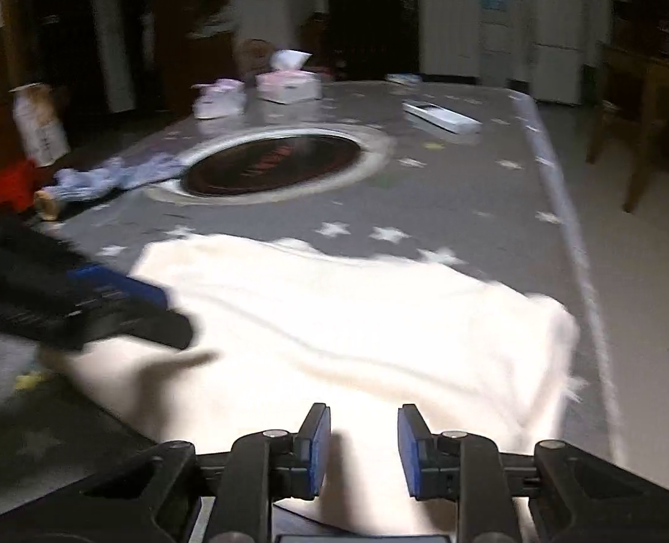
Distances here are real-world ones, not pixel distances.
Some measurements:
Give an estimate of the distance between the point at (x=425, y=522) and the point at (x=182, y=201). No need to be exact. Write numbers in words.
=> Three hundred eighty-four millimetres.
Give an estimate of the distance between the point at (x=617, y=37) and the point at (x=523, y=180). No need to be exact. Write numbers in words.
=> Four thousand three hundred fifty-six millimetres.
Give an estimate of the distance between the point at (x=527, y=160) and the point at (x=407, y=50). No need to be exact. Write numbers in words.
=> Four thousand four hundred seventy millimetres.
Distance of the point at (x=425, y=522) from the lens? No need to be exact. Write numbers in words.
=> One hundred thirty-nine millimetres.
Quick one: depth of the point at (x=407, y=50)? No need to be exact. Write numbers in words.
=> Four thousand two hundred ninety-nine millimetres.
